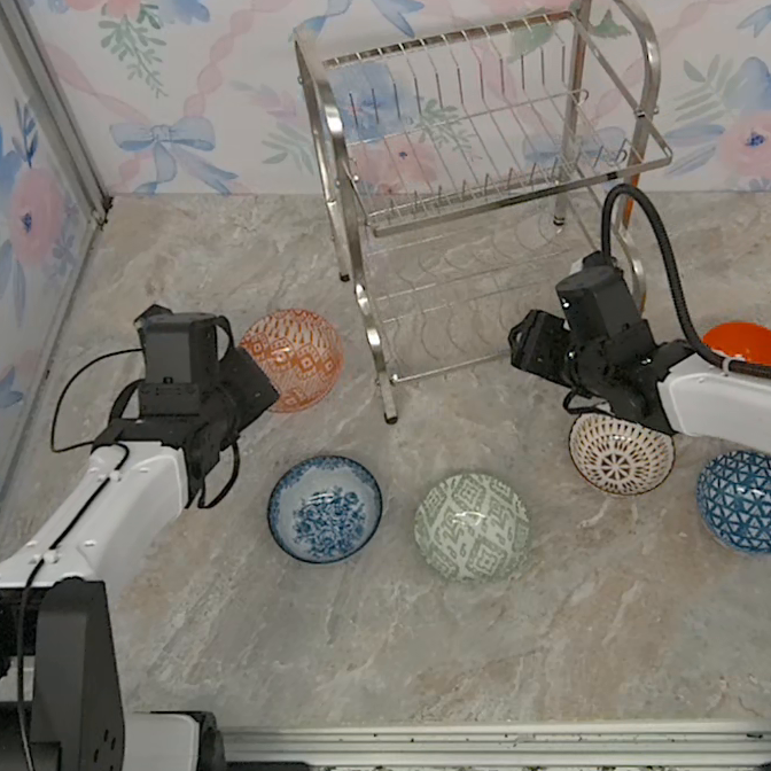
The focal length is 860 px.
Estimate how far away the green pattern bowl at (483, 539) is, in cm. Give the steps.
Opposite edges: (483, 484), (483, 594)
Real size ≈ 11.1 cm
Apparent size = 594 − 484 = 110 px
Depth = focal length × real size / apparent size = 860 × 11.1 / 110 = 86.8 cm
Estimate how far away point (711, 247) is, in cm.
117.5
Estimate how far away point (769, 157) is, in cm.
121.1
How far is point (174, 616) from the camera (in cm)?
86.5
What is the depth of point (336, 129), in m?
0.752
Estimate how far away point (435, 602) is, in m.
0.874
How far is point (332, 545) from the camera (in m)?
0.898
